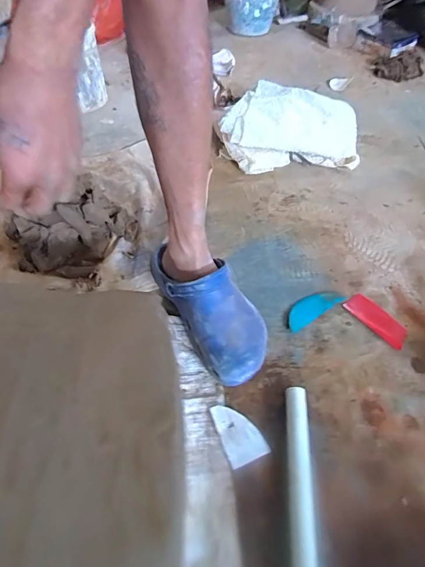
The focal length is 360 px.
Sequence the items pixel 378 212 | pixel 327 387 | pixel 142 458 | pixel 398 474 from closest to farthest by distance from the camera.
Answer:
pixel 142 458
pixel 398 474
pixel 327 387
pixel 378 212

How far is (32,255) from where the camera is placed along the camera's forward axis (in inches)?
25.42

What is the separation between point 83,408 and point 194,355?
22.0 cm

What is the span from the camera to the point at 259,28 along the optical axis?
1416 millimetres

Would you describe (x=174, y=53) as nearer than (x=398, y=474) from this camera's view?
Yes

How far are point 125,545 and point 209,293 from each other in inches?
12.30

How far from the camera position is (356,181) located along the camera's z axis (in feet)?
2.79

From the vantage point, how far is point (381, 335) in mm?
590

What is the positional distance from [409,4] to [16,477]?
6.080 ft

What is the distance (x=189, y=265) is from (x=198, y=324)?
0.298 ft

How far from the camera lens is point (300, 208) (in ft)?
2.58

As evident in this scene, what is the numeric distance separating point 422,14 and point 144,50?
1.44m

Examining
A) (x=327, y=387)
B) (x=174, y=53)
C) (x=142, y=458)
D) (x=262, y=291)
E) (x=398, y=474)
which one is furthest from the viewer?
(x=262, y=291)

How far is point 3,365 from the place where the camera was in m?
0.39

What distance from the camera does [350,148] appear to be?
2.894 ft

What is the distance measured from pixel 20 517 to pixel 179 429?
0.15m

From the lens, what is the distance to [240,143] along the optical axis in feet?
2.80

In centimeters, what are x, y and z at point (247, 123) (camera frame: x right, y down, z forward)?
(8.4, -37.9, 85.9)

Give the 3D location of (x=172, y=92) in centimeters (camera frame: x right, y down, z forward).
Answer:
(-4.5, -21.4, 40.5)

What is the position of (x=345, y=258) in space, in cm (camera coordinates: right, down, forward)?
(25.6, -4.9, 69.7)

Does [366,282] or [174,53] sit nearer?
[174,53]

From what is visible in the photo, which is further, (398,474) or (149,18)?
(398,474)

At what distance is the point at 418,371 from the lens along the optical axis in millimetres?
557
